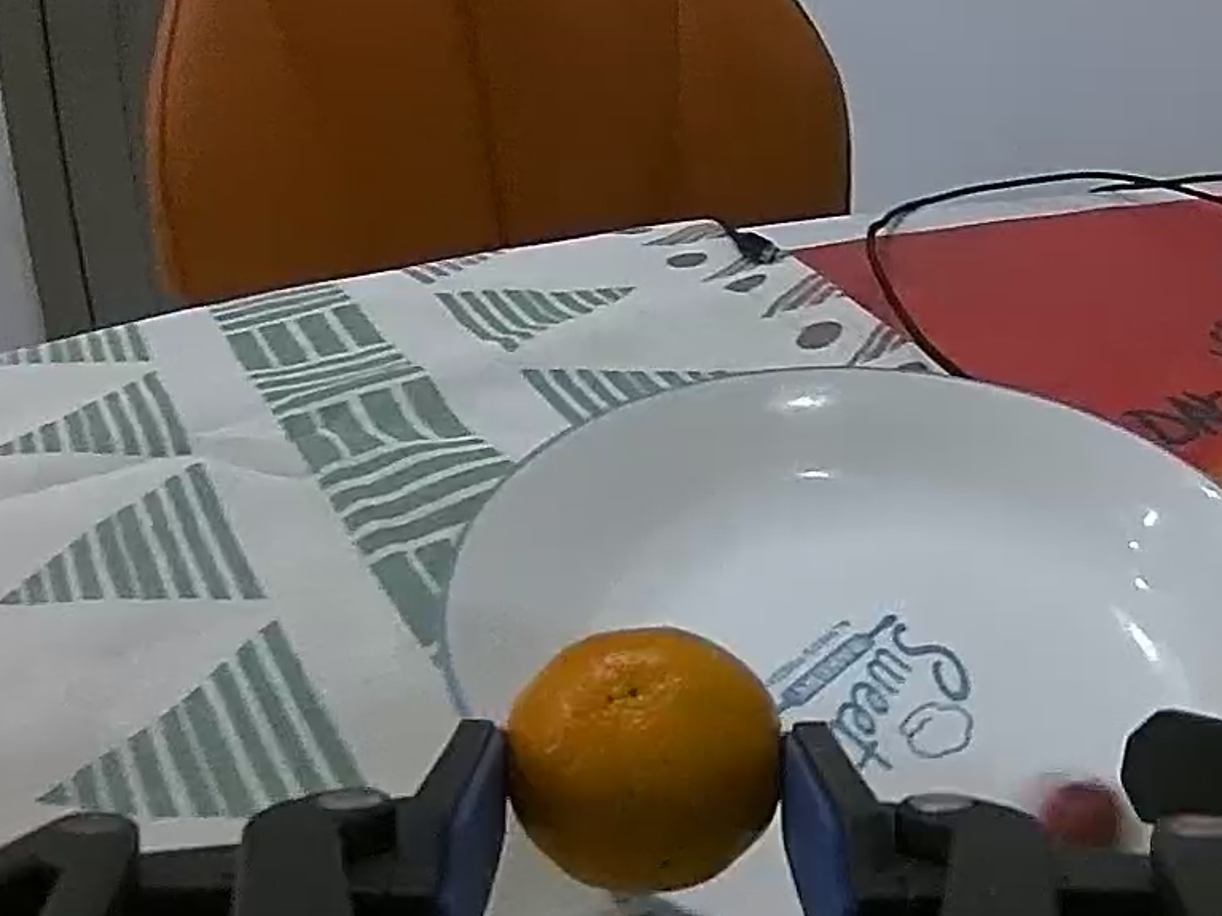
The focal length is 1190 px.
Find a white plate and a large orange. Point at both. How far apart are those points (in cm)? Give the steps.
White plate: pixel (977, 580), depth ~ 30.8 cm
Large orange: pixel (641, 738), depth ~ 14.2 cm
Difference across the image ~ 8.9 cm
Depth difference = 30.8 - 14.2 = 16.6 cm
Distance = sqrt(difference across the image**2 + depth difference**2) = sqrt(8.9**2 + 16.6**2) = 18.8 cm
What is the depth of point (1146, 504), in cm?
29.9
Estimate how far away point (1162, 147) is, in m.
0.88
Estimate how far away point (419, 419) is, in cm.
37.9
